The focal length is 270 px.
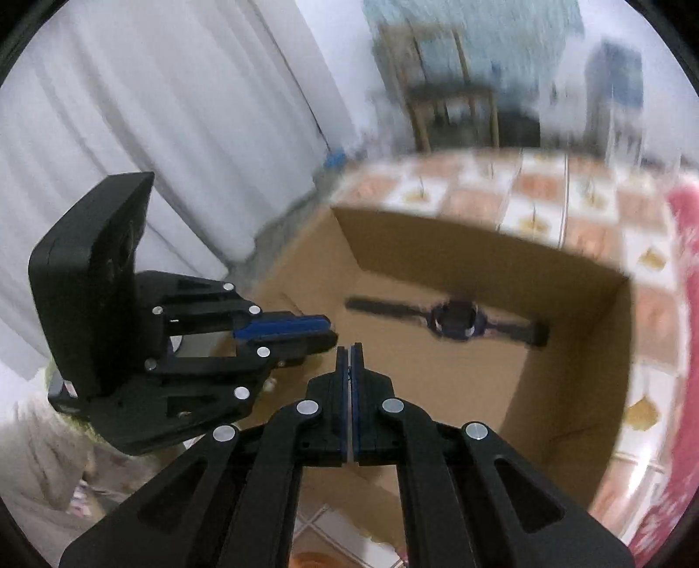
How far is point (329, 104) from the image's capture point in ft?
4.386

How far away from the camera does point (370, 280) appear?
0.340 m

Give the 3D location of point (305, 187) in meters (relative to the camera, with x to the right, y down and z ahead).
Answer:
(-0.289, -0.565, 1.556)

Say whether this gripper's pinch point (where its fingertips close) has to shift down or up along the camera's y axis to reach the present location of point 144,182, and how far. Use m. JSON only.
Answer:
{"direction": "up", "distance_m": 0.077}

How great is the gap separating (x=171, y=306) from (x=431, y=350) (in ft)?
0.777

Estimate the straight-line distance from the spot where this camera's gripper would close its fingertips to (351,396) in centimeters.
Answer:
4.4

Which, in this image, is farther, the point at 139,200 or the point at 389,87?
the point at 389,87

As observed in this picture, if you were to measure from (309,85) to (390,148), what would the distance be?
2.066ft

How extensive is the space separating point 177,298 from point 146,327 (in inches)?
1.36

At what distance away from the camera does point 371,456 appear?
6.2 centimetres

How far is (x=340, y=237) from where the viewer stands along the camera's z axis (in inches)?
12.29

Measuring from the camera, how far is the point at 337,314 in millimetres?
323

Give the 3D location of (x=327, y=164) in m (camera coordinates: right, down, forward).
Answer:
(-0.159, -0.766, 1.647)

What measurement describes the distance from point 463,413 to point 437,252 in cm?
16.0

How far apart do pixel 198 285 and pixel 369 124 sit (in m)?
1.704

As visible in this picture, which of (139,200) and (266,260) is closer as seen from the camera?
(139,200)

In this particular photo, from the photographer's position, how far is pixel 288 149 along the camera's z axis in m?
1.387

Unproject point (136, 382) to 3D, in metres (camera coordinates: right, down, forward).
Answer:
(-0.089, 0.043, 0.077)

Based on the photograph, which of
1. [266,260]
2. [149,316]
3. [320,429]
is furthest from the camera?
[266,260]

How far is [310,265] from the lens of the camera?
284mm

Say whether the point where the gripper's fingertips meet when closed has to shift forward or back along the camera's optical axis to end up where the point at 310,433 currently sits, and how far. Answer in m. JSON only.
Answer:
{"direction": "back", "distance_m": 0.062}

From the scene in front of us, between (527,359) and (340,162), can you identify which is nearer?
(527,359)

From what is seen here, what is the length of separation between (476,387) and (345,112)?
159.0 centimetres

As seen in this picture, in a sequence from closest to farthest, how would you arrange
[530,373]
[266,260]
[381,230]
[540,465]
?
[540,465]
[530,373]
[381,230]
[266,260]

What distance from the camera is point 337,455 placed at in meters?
0.062

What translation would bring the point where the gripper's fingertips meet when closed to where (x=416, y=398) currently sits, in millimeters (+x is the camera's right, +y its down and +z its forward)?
(62, 80, 104)

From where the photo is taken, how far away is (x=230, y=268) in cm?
133.2
